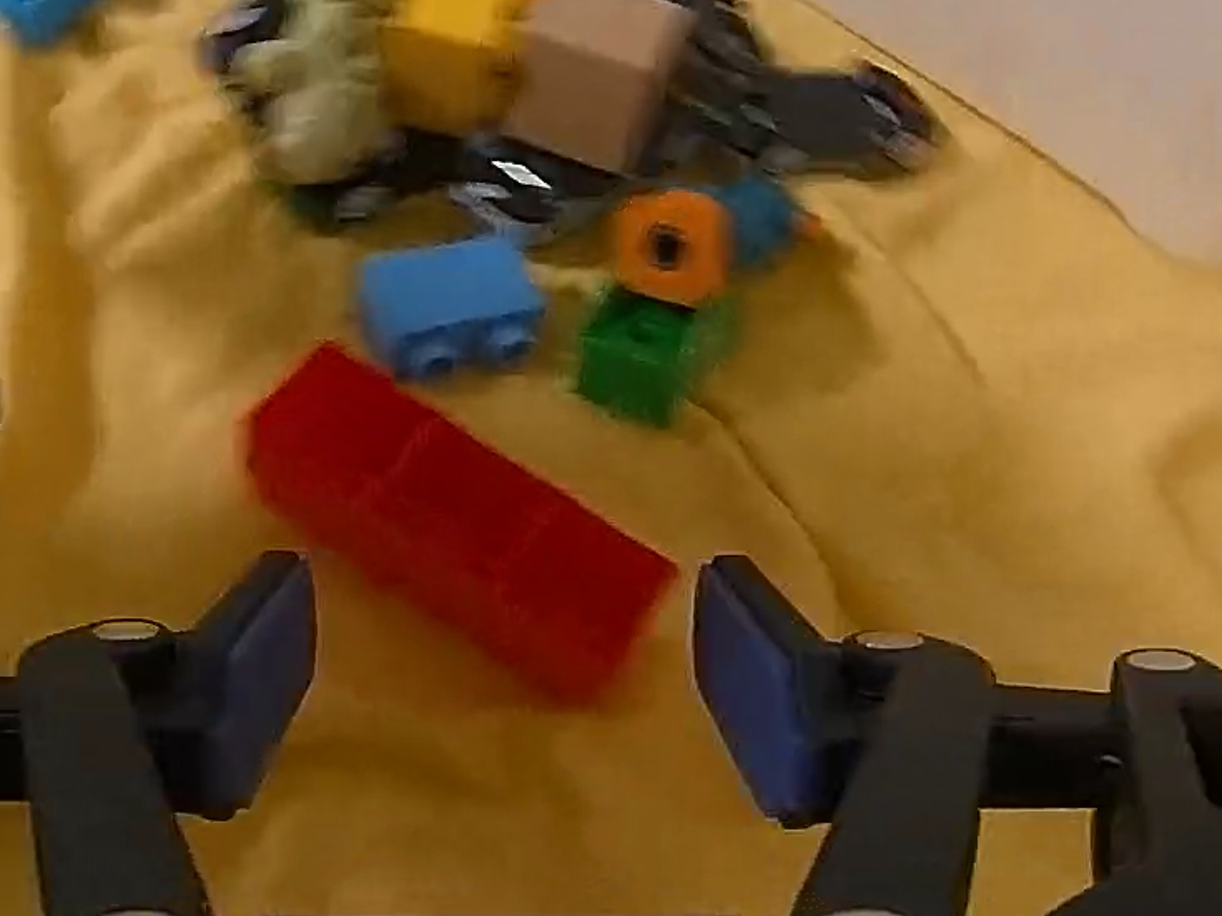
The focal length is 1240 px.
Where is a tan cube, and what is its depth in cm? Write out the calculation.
Pixel: (594, 47)
Edge pixels: (517, 42), (664, 96)
Size in pixels = √((664 − 517)² + (96 − 42)²) = 157 px
Actual size ≈ 3.2 cm
Depth = focal length × actual size / size in pixels = 1240 × 3.2 / 157 = 25.3 cm
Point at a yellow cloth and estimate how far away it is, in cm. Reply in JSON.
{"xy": [991, 423], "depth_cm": 25.0}
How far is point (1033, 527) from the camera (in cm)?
23.2
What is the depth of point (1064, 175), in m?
0.315
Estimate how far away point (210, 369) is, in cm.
23.4
